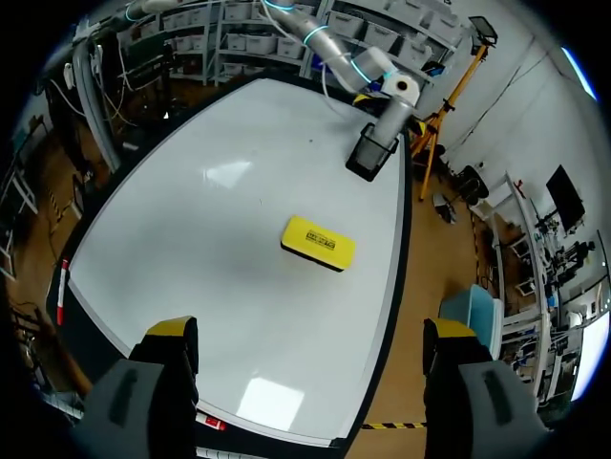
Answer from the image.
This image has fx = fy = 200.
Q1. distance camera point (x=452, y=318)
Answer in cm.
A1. 101 centimeters.

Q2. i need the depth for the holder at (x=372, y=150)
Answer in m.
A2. 0.37 meters.

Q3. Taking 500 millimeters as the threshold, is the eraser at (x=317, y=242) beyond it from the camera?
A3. No.

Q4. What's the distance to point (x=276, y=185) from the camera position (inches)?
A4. 14 inches.

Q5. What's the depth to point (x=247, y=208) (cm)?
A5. 33 centimeters.

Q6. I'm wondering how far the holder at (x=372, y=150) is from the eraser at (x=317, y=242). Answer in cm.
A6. 23 centimeters.

